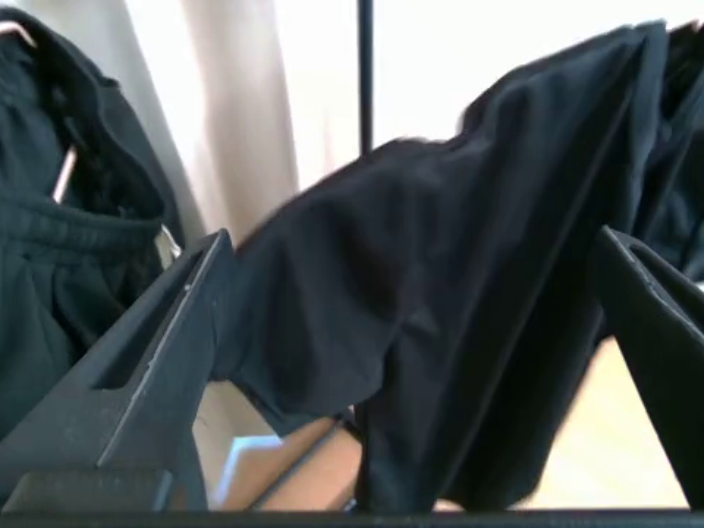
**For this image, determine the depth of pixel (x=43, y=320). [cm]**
Approximately 28.9 cm

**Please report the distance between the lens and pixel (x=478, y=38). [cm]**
Approximately 99.3 cm

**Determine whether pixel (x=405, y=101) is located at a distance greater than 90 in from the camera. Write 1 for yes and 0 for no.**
0

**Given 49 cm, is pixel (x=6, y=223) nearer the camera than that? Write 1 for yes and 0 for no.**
1

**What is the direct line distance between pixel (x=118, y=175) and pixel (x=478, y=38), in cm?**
Approximately 84.3 cm

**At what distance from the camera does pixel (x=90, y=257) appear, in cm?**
Approximately 33.4 cm

